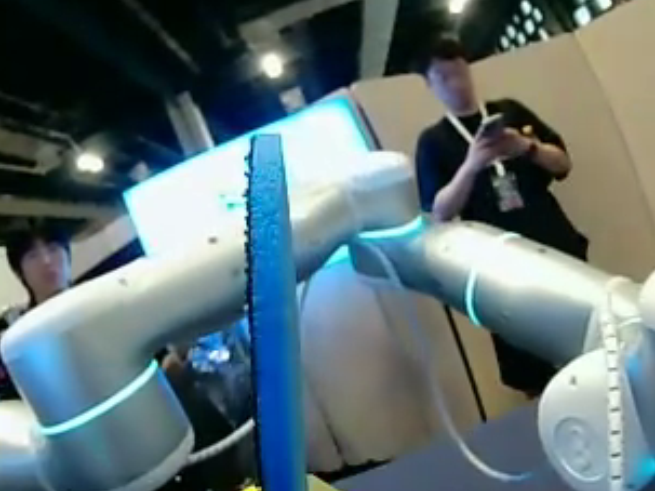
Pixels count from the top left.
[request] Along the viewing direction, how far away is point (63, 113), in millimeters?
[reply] Approximately 4557 millimeters.
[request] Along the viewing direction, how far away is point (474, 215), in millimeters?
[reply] Approximately 1583 millimeters.
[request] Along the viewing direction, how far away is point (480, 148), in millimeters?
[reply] Approximately 1420 millimeters.
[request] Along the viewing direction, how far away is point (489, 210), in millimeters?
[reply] Approximately 1536 millimeters.
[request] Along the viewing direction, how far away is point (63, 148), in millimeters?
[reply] Approximately 4799 millimeters.
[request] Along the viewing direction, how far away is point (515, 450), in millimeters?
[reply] Approximately 768 millimeters.
